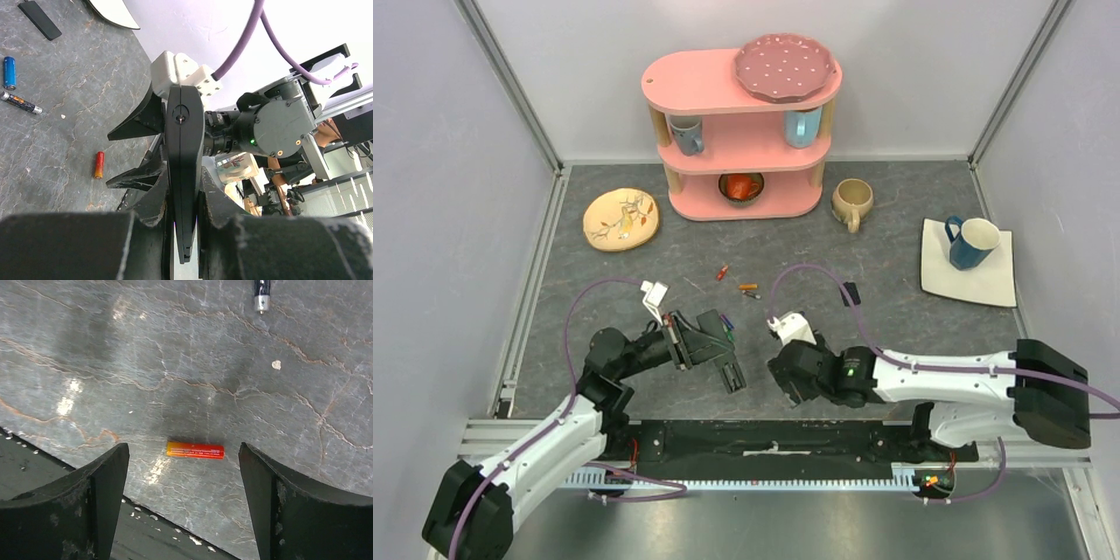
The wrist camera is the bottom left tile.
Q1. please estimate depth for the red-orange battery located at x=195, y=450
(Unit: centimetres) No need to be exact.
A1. Maybe 18 centimetres.

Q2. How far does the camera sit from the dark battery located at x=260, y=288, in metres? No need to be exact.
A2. The depth is 0.15 metres.

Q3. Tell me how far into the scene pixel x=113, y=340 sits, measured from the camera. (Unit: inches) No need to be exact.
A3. 6 inches.

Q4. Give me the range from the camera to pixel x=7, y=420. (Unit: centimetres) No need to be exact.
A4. Somewhere near 18 centimetres.

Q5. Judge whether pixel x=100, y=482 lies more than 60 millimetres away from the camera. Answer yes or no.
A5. yes

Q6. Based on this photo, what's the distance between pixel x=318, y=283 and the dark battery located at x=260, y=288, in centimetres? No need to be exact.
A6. It comes to 4 centimetres.

